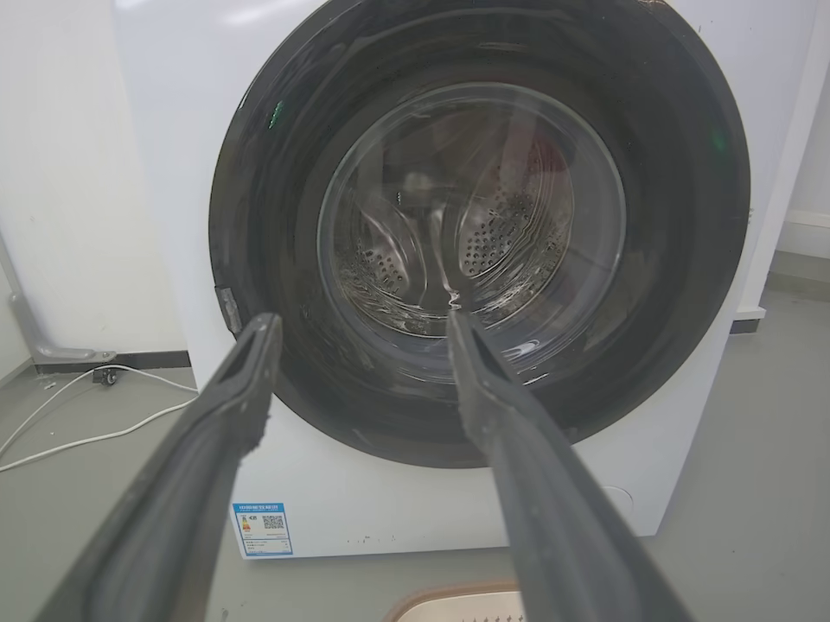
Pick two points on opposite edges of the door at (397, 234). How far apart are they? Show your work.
Actual size ~ 48.6 cm
Edges: (210, 234), (744, 234)
Size in the image = 744 - 210 = 534 px
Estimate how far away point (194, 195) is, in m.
0.398
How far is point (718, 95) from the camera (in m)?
0.331
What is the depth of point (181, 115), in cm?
37.2
